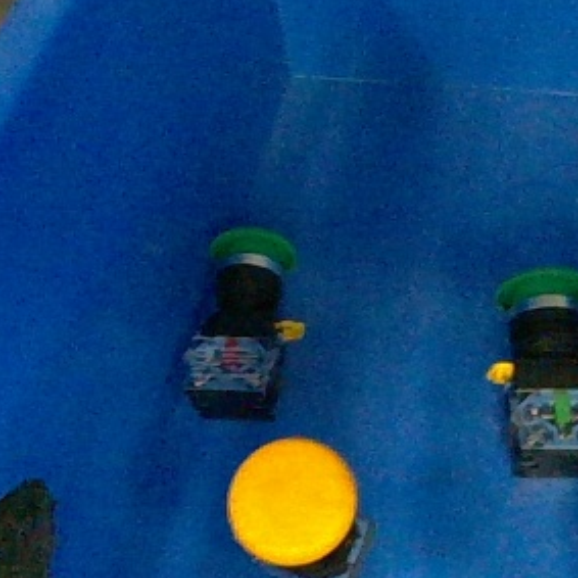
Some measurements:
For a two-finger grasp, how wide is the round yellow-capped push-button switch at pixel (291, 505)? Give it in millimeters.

Just about 39 millimeters.

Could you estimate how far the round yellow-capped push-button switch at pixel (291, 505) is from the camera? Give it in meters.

Roughly 0.241 meters.

